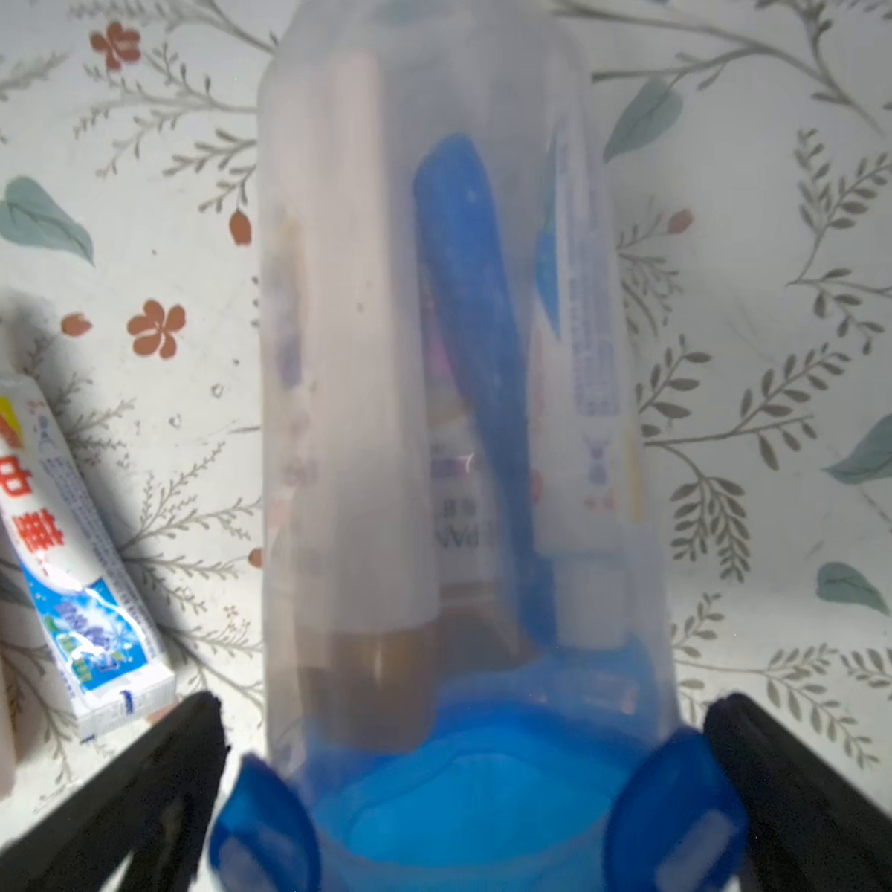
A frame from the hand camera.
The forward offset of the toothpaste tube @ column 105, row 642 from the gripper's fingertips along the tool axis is 0.032 m.
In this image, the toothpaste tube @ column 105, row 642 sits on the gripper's left.
